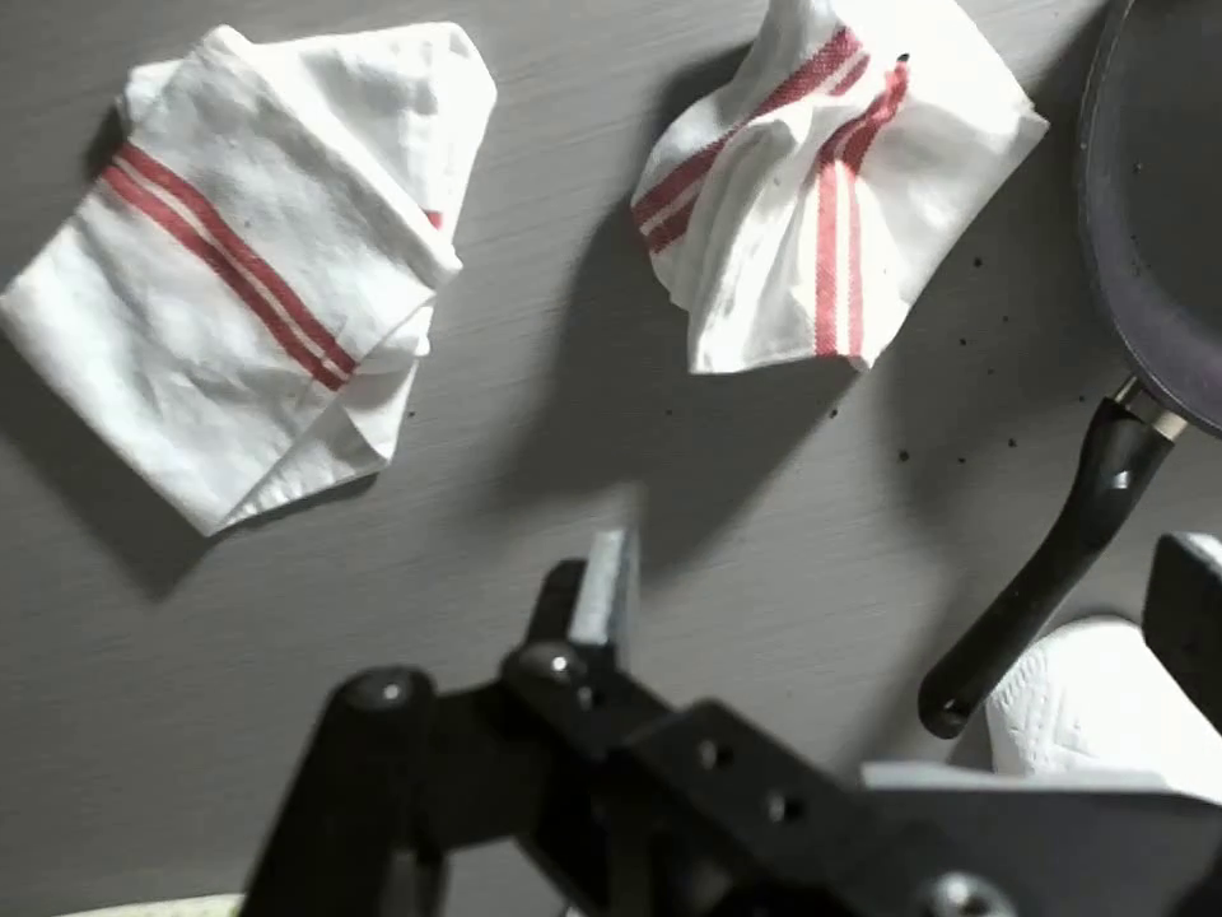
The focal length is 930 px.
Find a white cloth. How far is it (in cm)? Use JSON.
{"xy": [822, 176], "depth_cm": 39.4}
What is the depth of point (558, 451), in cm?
49.3
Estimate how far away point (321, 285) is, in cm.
42.8
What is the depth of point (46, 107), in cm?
42.2
